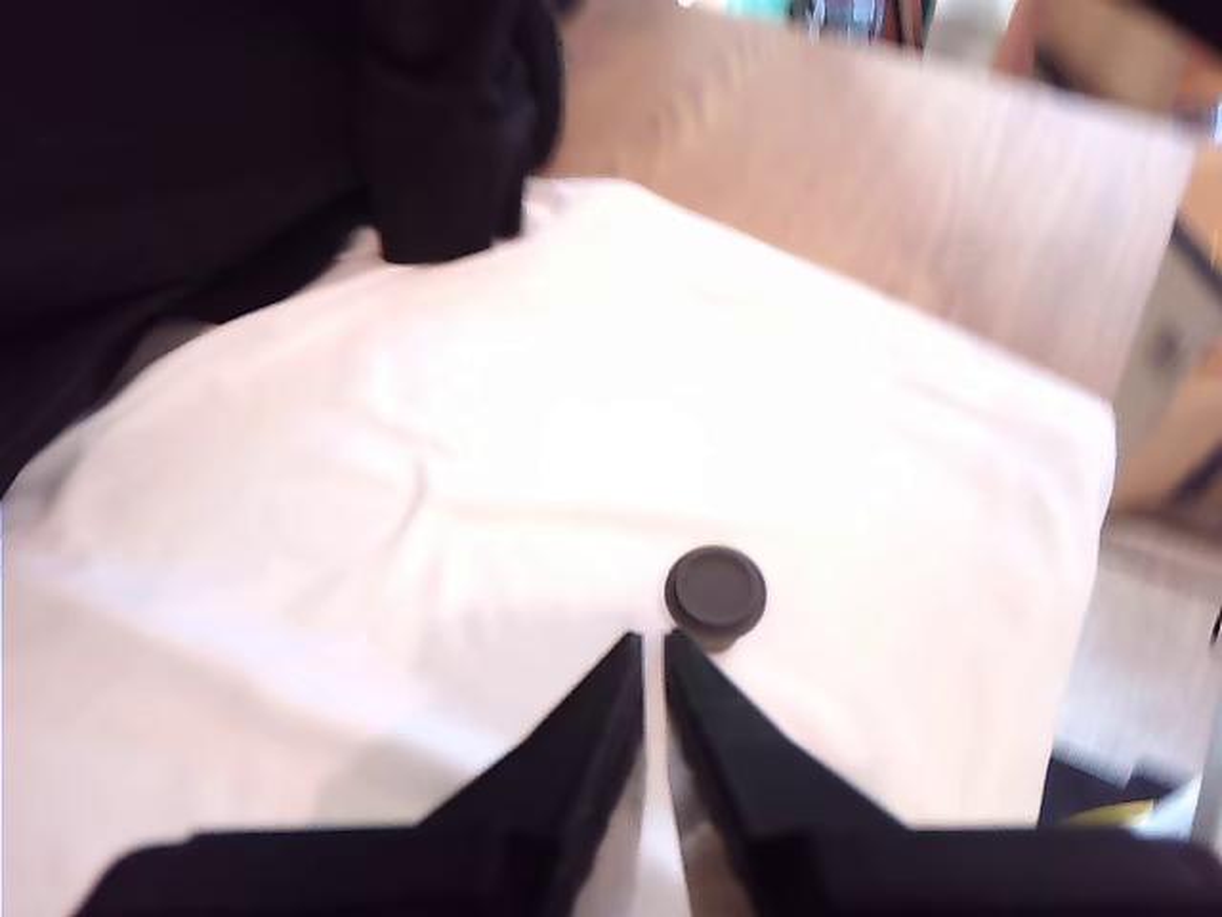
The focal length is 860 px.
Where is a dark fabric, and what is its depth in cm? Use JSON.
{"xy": [212, 155], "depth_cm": 33.3}
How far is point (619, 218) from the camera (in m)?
0.433
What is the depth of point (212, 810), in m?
0.309
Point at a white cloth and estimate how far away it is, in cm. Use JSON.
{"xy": [476, 478], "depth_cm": 36.5}
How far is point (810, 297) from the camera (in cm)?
40.4
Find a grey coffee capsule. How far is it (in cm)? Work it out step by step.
Pixel: (718, 593)
Endpoints: (680, 559), (750, 629)
Span in the image = sqrt((750 - 680)^2 + (629 - 559)^2) = 99 px
Actual span: about 3.6 cm
Distance = focal length * actual span / span in the image = 860 * 3.6 / 99 = 31.3 cm
